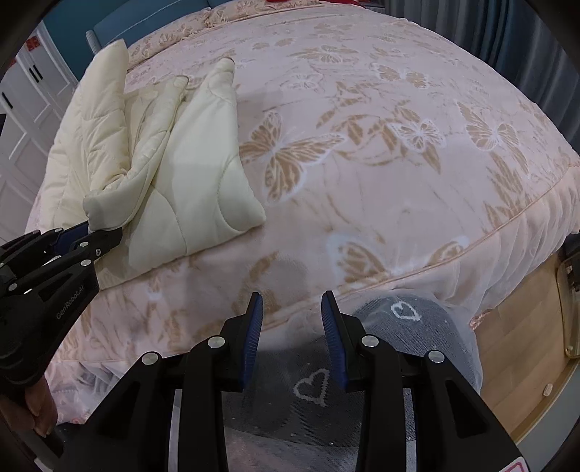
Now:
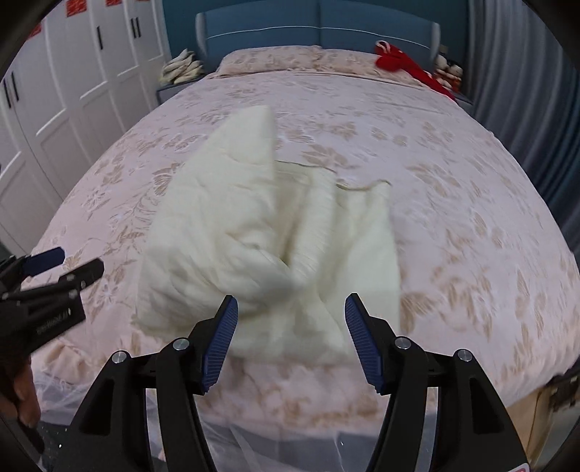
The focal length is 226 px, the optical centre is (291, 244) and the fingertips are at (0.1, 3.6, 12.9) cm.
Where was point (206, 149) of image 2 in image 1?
[68, 114]
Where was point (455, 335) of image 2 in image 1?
[373, 171]
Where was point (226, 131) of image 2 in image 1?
[81, 88]
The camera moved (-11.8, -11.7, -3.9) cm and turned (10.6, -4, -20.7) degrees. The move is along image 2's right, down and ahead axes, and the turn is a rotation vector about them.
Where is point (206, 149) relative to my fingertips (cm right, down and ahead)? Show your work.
In image 1: (68, 114)
Lens distortion: too large to triangulate
Estimated depth ≈ 23.0 cm
Right of the camera ≈ -9.8 cm
Down from the camera ≈ -11.0 cm
From the fingertips = (right, down, depth) − fingertips = (-9.8, -11.0, 23.0) − (0.1, 3.6, 12.9) = (-9.9, -14.6, 10.1) cm
Would the fingertips close on that exact spot? no
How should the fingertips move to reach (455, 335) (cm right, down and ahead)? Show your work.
In image 1: (373, 171)
Lens distortion: too large to triangulate
Estimated depth ≈ 22.0 cm
Right of the camera ≈ 21.5 cm
Down from the camera ≈ 11.9 cm
From the fingertips = (right, down, depth) − fingertips = (21.5, 11.9, 22.0) − (0.1, 3.6, 12.9) = (21.4, 8.3, 9.1) cm
Would the fingertips close on that exact spot? no
